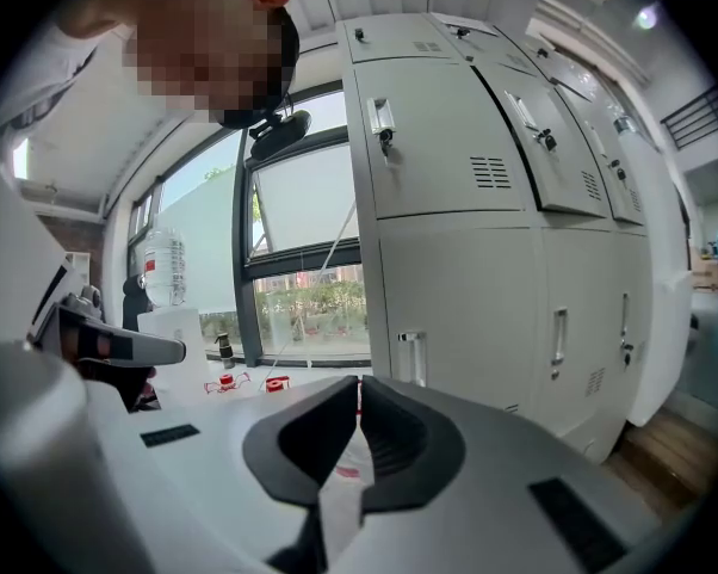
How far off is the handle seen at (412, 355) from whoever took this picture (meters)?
0.259 m

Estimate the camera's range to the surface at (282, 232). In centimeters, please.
113.6 cm

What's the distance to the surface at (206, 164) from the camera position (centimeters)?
125.4 cm

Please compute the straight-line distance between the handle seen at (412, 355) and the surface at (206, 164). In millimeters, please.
2293 mm

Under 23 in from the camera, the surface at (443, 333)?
Yes

